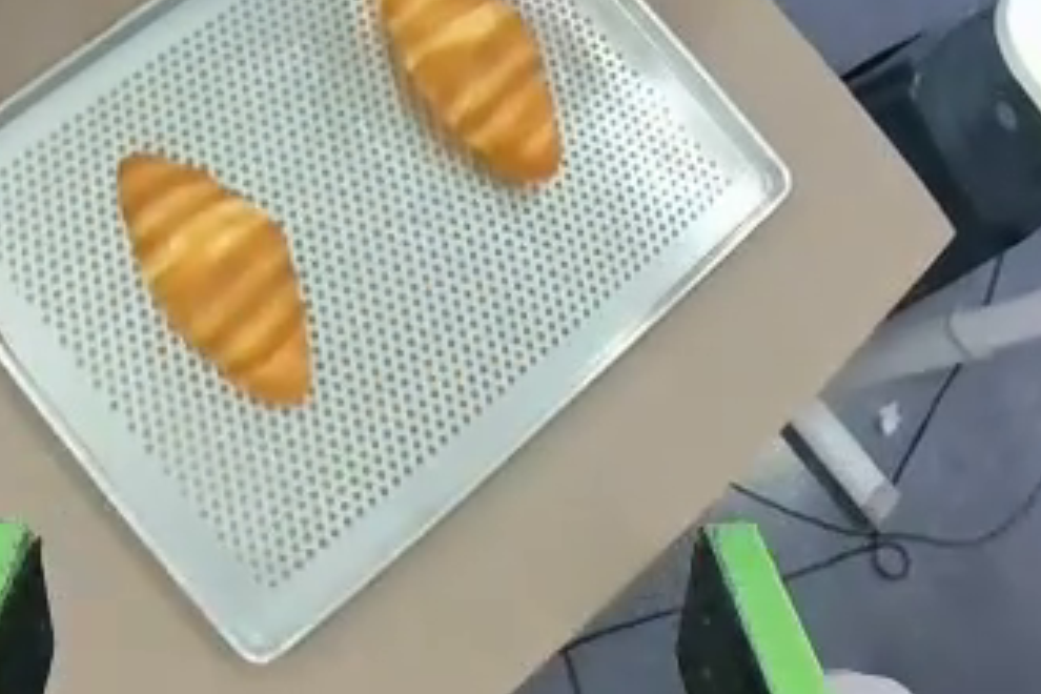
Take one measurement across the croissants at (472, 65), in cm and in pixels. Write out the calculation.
Actual size ~ 6.6 cm
Endpoints: (418, 93), (531, 37)
Apparent size = sqrt((531 - 418)**2 + (93 - 37)**2) = 126 px
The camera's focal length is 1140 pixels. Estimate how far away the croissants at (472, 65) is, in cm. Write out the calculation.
Depth = focal length * actual size / apparent size = 1140 * 6.6 / 126 = 59.7 cm
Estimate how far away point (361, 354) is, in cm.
58.2
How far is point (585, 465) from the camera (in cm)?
58.7
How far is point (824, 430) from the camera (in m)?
1.498
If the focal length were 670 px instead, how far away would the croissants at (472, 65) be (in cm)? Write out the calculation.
Depth = focal length * actual size / apparent size = 670 * 6.6 / 126 = 35.1 cm
